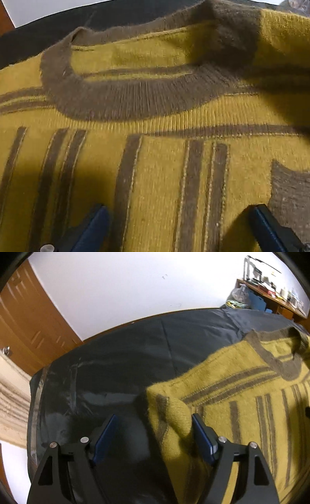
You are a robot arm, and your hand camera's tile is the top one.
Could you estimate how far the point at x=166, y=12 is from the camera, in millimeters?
Around 228mm.

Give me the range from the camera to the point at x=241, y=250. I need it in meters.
Maybe 0.089m.

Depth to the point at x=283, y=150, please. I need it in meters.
0.119m from the camera.

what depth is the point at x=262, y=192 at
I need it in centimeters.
It's roughly 10.5cm from the lens.

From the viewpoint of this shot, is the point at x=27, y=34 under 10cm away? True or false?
false

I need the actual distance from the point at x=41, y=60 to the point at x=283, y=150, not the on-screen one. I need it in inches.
The distance is about 9.1in.

